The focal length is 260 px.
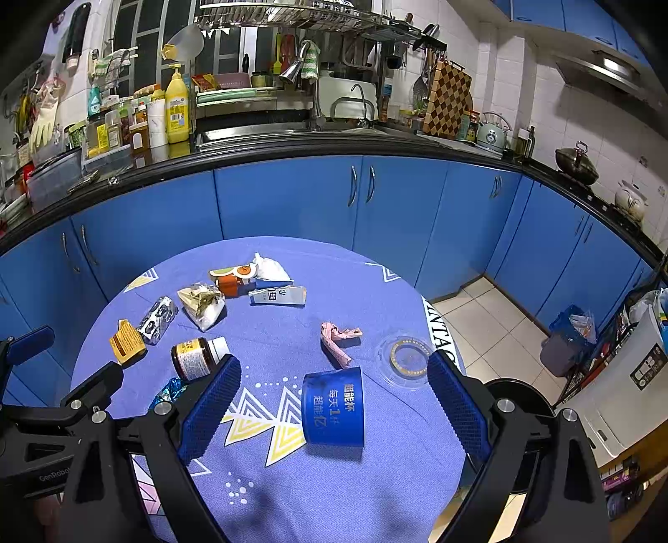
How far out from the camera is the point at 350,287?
41.3cm

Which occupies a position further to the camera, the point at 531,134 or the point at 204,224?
the point at 531,134

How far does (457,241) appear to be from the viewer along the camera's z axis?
1.042m

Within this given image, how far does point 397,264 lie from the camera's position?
3.082 ft

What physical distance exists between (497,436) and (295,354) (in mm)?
270

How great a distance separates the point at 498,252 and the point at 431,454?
1.477 meters

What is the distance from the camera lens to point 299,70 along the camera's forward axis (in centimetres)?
63.5

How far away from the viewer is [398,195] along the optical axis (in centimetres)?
73.5

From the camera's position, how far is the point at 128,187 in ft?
1.219

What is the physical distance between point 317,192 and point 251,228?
18.4 cm

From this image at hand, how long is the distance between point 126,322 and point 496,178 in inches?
50.96

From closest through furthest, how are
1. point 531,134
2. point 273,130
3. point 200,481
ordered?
point 200,481
point 273,130
point 531,134

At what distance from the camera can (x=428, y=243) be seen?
37.63 inches

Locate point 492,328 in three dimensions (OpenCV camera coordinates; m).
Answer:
(0.825, 0.238, 1.146)

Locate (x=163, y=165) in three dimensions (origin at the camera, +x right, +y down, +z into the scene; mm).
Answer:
(-350, -241, 398)

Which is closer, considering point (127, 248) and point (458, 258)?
point (127, 248)

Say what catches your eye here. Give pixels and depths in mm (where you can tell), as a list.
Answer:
- clear lid [403,361]
- blue cup [334,412]: 182 mm
- grey bin [564,345]

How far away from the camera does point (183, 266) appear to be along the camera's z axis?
42.2 cm
